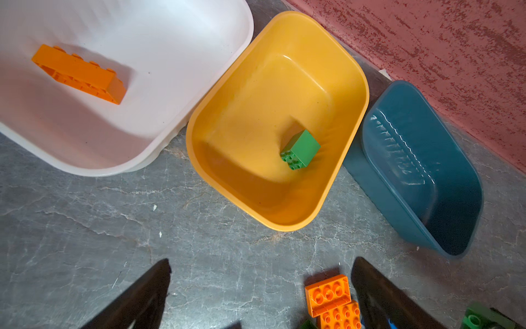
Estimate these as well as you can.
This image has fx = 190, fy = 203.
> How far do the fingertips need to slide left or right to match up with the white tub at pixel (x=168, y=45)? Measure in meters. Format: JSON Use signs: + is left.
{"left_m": 0.118}
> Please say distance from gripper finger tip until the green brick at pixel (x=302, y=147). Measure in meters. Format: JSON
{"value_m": 0.176}
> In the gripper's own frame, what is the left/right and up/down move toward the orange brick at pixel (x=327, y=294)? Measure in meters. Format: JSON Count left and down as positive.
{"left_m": -0.094, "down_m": 0.177}
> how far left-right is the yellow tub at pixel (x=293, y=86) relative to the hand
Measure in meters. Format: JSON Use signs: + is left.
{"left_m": -0.055}
